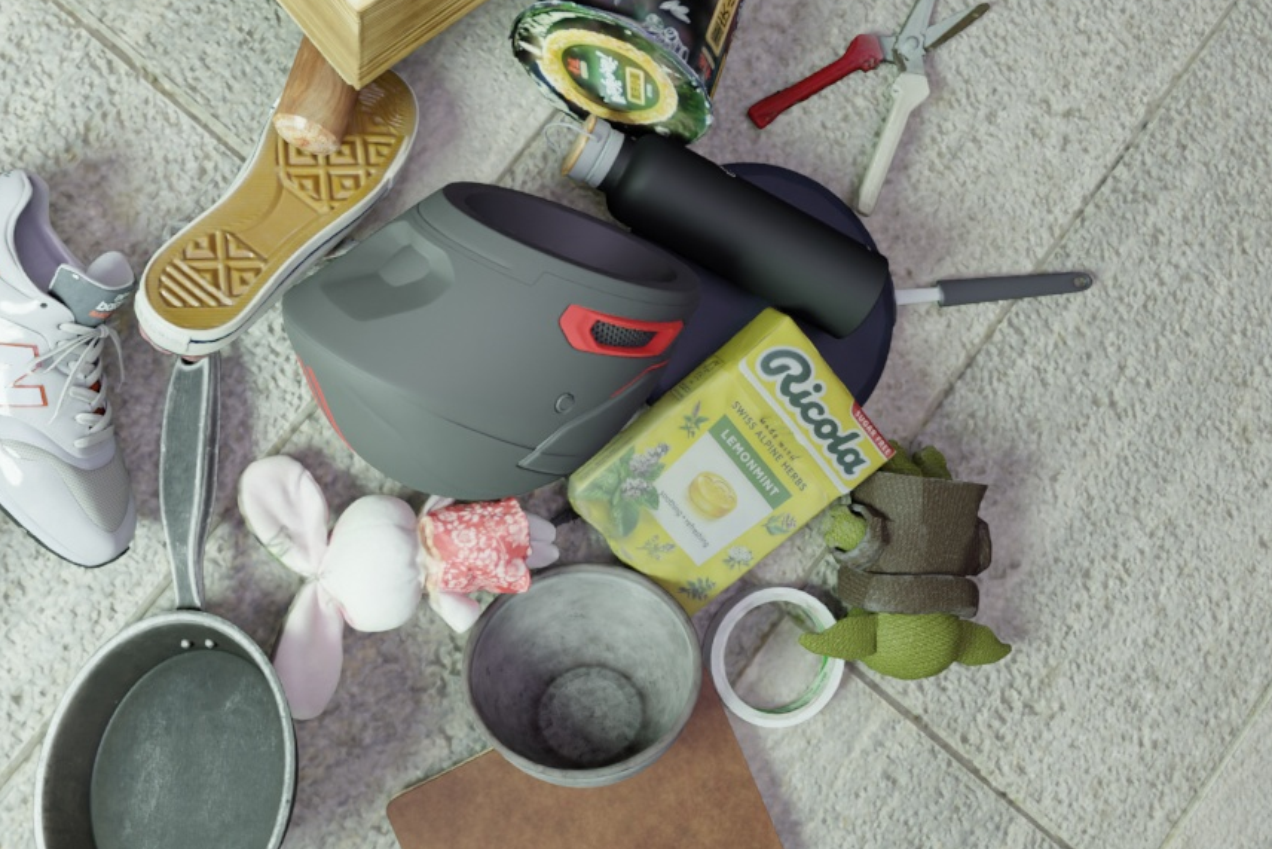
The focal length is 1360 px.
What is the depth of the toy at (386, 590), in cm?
83.2
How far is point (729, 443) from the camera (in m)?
0.843
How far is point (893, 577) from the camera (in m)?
0.859
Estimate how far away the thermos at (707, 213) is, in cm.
86.1
